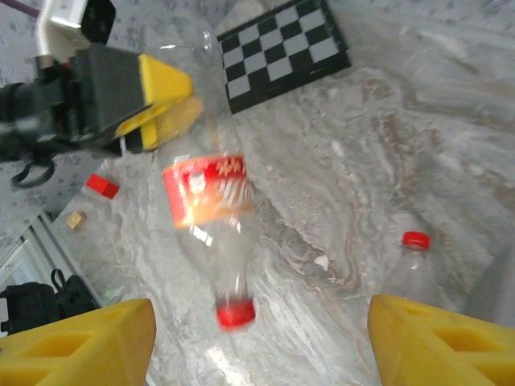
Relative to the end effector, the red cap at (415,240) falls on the right.
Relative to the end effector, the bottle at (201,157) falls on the left.
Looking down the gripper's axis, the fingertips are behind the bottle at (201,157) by 14 cm.
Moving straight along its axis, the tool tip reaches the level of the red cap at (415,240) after 23 cm.
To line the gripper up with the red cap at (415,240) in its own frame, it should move 18 cm right and 13 cm down.
